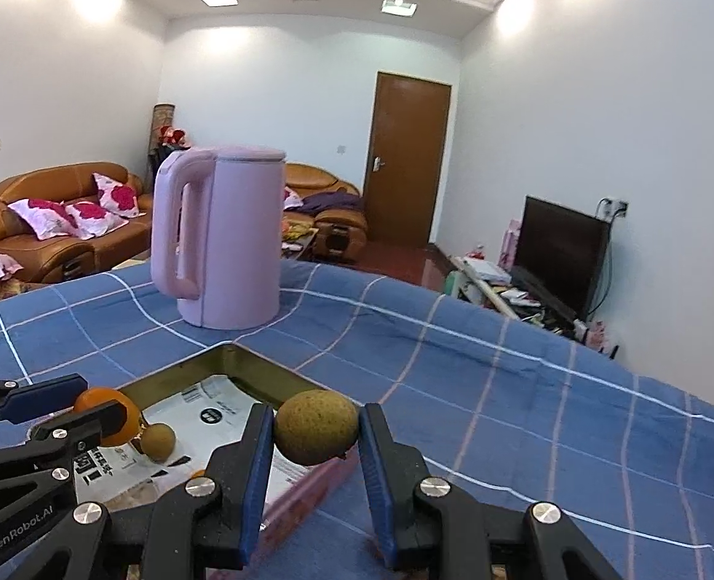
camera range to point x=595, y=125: 59.8 inches
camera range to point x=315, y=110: 153.7 inches
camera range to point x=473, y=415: 13.4 inches
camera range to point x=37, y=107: 74.0 inches
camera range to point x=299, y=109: 153.0 inches
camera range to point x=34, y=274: 52.9 inches
